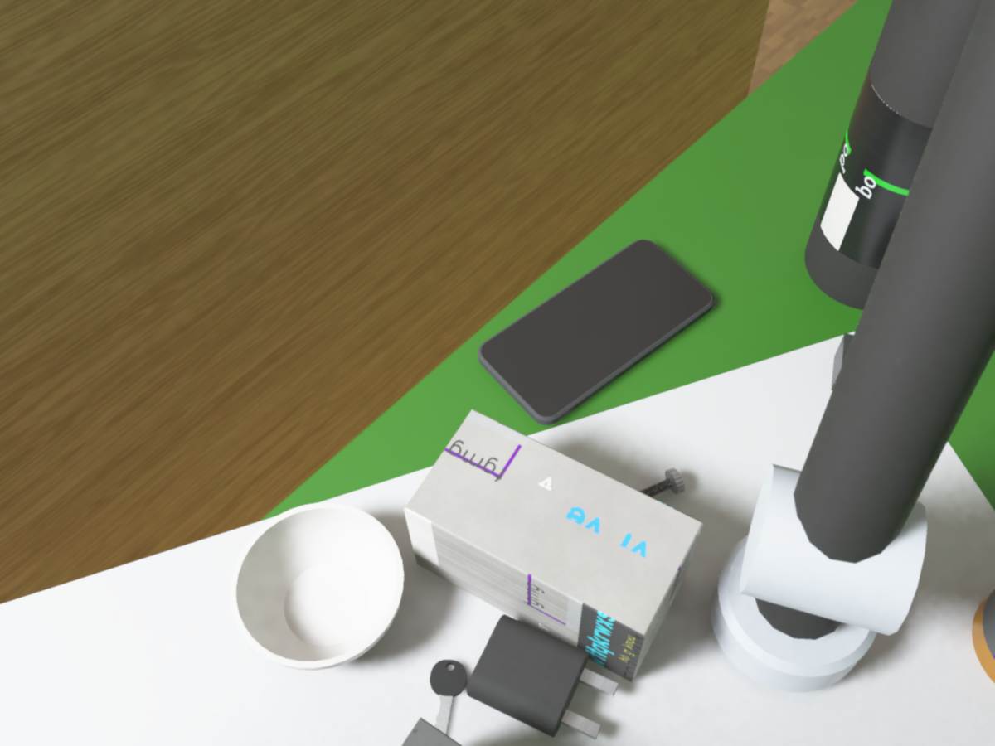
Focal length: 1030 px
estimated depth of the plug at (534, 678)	49.4 centimeters.
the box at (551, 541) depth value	48.1 centimeters.
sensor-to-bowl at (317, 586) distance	54.2 centimeters.
